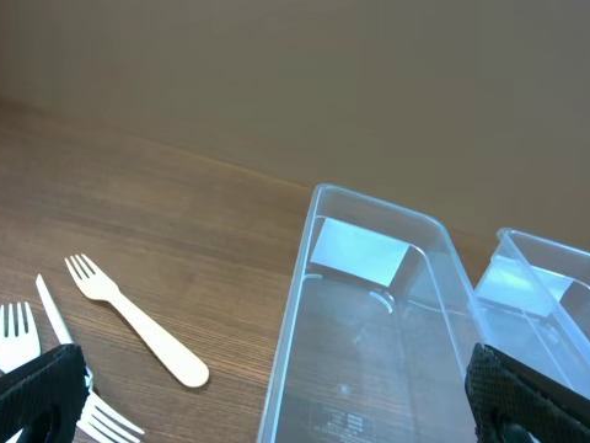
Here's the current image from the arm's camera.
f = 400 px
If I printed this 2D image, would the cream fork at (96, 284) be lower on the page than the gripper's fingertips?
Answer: no
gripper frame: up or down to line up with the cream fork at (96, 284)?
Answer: down
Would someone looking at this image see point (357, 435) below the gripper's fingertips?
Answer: yes
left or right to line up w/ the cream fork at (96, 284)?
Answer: left
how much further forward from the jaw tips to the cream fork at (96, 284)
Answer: 20.4 cm
